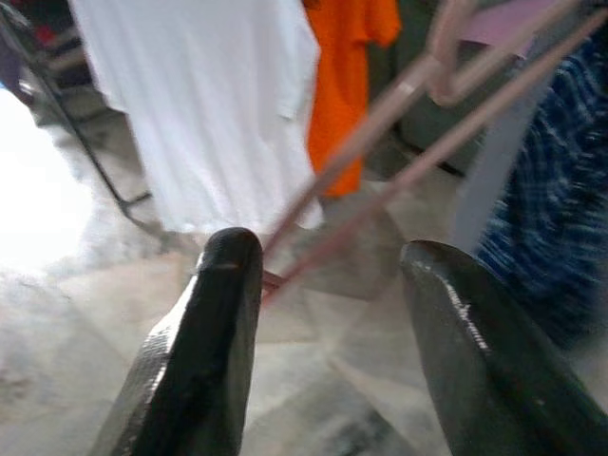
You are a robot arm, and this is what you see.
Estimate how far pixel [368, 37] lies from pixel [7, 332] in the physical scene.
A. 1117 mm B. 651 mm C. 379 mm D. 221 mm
A.

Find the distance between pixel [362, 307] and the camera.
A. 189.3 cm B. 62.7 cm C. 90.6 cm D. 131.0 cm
C.

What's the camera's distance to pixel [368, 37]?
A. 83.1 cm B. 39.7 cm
A.

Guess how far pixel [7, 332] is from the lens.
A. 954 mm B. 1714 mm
A.

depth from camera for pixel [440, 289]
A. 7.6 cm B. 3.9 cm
A.

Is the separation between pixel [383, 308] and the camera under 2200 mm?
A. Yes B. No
A.

